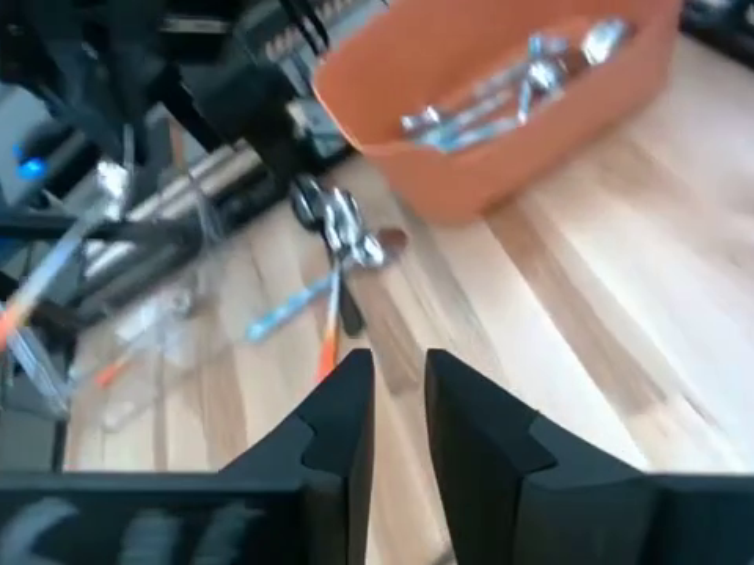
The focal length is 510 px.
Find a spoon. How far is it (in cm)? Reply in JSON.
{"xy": [374, 253], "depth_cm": 47.4}
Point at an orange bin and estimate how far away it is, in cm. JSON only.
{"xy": [428, 49], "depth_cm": 49.8}
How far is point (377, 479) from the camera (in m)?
0.363
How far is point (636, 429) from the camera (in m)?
0.303
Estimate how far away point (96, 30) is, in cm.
24.2
